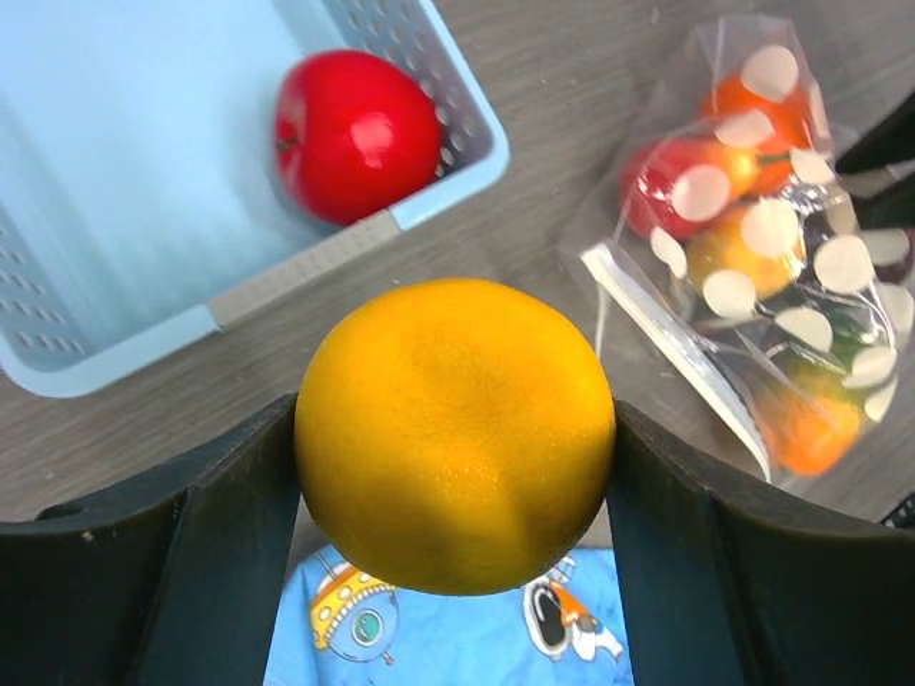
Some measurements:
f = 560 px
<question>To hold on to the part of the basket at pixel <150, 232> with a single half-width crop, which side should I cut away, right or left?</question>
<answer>Right</answer>
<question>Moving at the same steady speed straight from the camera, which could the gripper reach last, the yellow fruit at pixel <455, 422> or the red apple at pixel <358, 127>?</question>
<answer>The red apple</answer>
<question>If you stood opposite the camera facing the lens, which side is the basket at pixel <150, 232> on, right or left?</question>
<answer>Right</answer>
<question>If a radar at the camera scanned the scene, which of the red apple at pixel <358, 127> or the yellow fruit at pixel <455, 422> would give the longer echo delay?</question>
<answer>The red apple</answer>
